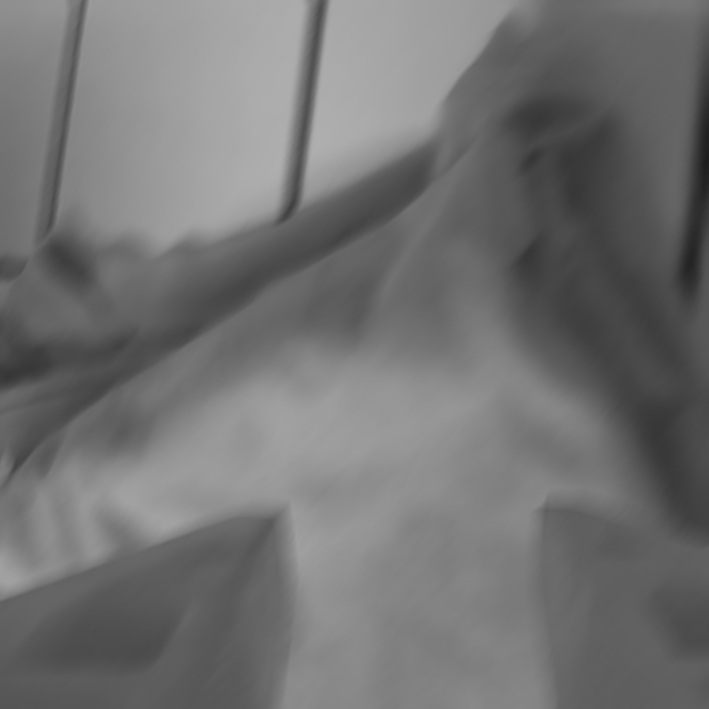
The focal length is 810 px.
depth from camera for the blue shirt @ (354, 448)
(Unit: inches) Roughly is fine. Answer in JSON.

{"estimate_in": 6}

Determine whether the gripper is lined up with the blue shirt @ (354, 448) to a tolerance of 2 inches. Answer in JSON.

{"estimate": true}

